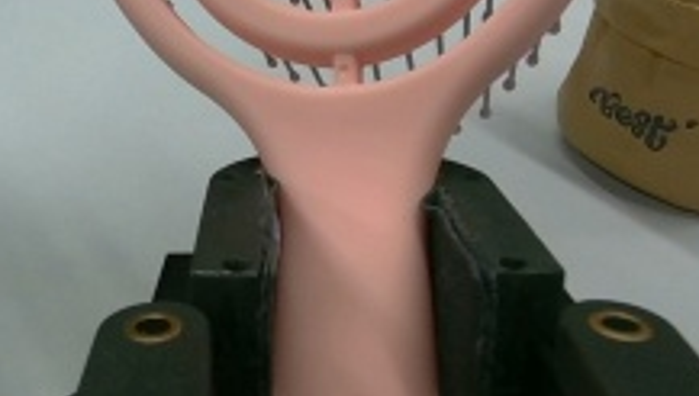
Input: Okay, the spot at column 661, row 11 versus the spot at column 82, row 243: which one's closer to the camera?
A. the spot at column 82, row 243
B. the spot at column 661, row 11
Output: B
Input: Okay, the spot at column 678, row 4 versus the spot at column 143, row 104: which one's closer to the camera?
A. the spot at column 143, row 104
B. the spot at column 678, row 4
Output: B
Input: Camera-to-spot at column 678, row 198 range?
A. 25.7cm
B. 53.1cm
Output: A
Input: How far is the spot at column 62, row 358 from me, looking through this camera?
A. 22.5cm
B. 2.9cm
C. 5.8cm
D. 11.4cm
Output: A
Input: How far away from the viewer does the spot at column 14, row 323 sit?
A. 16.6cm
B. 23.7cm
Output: B
